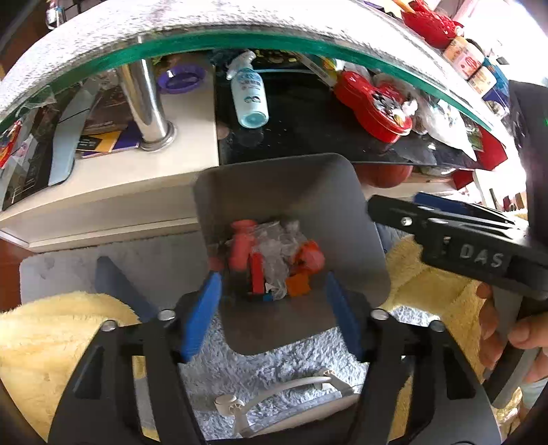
Is the spot at pixel (433, 130) less than 0.5m away from where the picture was taken? Yes or no?

yes

Find the depth of the spot at pixel (339, 316). Use m.

about 0.089m

Okay, how far behind the spot at pixel (133, 332) does the spot at pixel (186, 185) sit? Use m.

about 0.172m

distance the spot at pixel (195, 110) and the spot at pixel (349, 52)
Use m.

about 0.220m

Which is further off, the spot at pixel (349, 52) or the spot at pixel (195, 110)?

the spot at pixel (195, 110)

Less than 0.11m between the lens and the spot at pixel (252, 215)? Yes or no?

no

Please give distance of the spot at pixel (433, 130) from the spot at pixel (252, 215). Use m.

about 0.405m

For the log: distance between the spot at pixel (339, 316) and the spot at pixel (186, 185)? Use m.

about 0.219m

